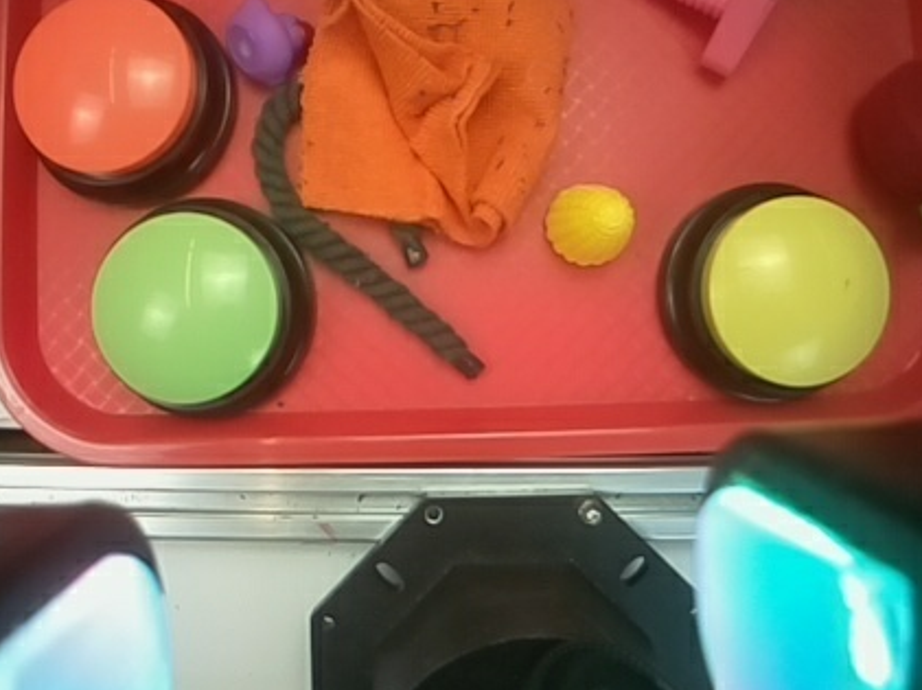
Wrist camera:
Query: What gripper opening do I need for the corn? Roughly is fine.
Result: 3 cm
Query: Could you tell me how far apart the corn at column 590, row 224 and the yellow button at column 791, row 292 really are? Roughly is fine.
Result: 8 cm
